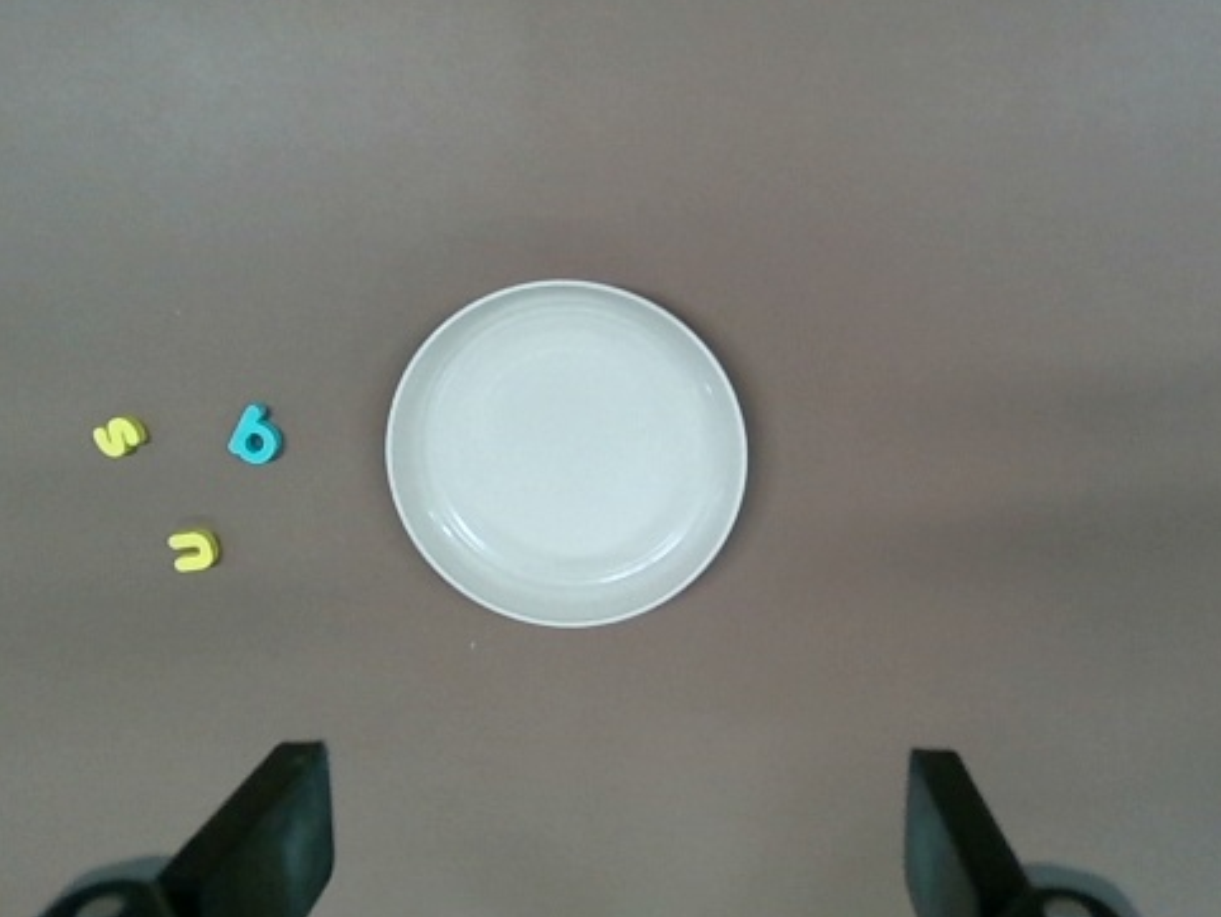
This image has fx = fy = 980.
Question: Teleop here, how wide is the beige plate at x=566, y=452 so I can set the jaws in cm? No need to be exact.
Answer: My estimate is 20 centimetres.

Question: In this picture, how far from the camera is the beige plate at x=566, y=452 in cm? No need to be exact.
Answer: The beige plate at x=566, y=452 sits about 56 centimetres away.

